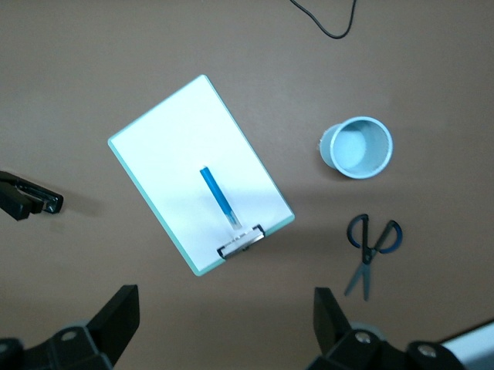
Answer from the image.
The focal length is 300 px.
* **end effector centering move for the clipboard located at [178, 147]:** Left by 11.4 cm, up by 8.6 cm
